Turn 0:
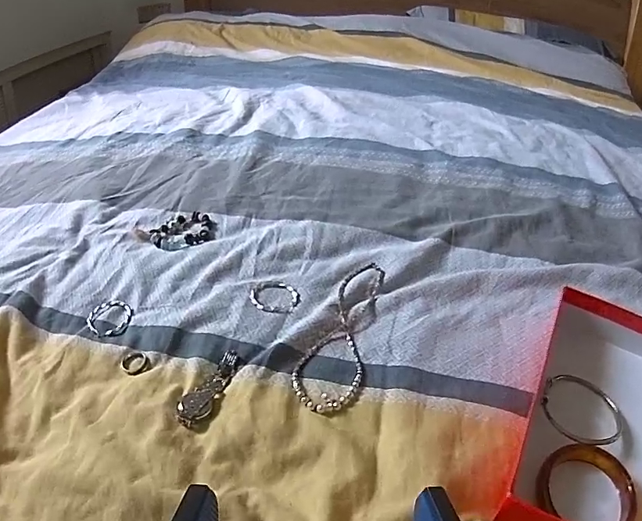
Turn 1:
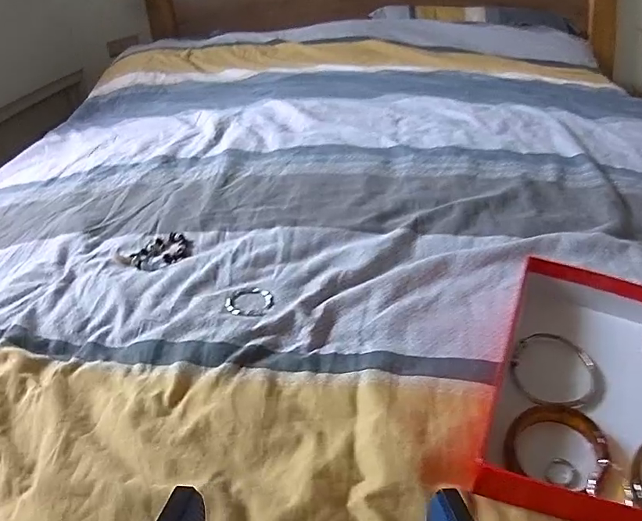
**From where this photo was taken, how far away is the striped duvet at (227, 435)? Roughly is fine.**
It's 12 inches away.

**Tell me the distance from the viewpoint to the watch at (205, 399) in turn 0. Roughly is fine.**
12 inches.

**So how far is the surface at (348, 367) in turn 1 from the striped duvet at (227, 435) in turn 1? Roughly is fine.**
About 4 inches apart.

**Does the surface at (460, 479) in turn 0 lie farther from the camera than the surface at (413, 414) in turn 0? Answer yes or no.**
no

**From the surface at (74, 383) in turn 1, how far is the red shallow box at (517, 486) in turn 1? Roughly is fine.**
~13 inches

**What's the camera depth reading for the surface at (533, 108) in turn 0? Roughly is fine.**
Depth: 40 inches.

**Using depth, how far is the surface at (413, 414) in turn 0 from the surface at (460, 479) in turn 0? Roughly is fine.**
They're about 2 inches apart.

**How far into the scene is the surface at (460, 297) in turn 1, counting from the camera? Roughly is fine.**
Roughly 16 inches.

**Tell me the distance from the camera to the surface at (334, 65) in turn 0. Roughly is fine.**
Somewhere near 48 inches.

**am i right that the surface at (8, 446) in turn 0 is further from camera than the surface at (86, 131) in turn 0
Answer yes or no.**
no

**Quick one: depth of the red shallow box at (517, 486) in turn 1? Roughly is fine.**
9 inches or so.

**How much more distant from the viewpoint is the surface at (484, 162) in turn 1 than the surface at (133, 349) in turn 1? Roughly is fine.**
That's about 10 inches.

